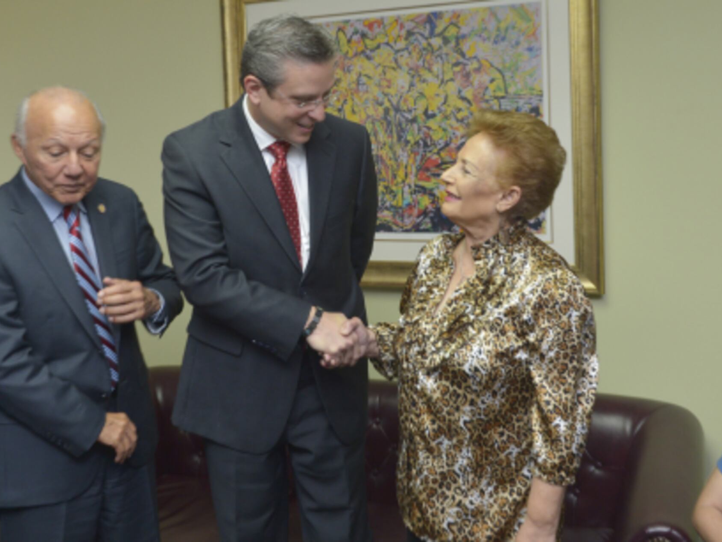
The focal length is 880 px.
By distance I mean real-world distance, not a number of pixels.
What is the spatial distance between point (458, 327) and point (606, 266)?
63.1 inches

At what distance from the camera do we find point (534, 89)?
3461mm

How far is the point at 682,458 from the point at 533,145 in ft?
4.69

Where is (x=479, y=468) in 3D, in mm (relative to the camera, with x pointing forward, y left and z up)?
(2080, -280, -468)

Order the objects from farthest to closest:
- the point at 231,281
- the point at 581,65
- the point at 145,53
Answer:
the point at 145,53, the point at 581,65, the point at 231,281

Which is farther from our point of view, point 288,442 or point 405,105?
point 405,105

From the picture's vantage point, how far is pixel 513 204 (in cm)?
208

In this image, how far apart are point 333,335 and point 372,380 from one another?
5.29ft

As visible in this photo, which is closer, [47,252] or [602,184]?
[47,252]

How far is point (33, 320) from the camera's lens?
2346mm

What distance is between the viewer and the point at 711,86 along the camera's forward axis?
3.23 meters

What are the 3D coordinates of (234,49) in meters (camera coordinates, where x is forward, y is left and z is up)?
(4.03, 0.58, 1.02)

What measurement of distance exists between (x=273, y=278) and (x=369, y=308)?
5.22ft

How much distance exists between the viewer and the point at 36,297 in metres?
2.34

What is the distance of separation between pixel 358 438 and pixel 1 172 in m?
3.06

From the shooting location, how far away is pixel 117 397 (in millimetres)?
2511

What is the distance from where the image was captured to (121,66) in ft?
14.2

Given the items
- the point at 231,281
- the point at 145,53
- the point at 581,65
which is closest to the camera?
the point at 231,281

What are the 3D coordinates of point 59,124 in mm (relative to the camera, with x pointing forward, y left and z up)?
(2296, 792, 385)

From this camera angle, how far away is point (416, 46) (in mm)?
3677

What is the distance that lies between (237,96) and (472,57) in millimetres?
1132

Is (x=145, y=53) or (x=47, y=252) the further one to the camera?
(x=145, y=53)

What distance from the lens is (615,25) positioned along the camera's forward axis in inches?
132
